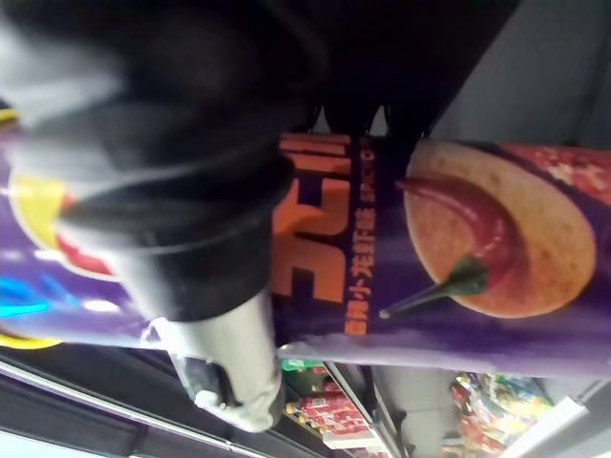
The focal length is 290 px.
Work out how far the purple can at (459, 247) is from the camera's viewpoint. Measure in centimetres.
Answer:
about 7.1 centimetres
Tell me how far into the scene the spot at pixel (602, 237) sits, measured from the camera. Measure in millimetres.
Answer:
about 68 millimetres
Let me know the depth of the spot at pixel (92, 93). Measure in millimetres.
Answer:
about 42 millimetres
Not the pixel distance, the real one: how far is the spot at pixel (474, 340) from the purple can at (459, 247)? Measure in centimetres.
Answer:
about 2.5 centimetres
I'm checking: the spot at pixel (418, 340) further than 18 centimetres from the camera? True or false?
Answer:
false
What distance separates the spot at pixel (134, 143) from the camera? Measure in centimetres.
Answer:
about 4.5 centimetres
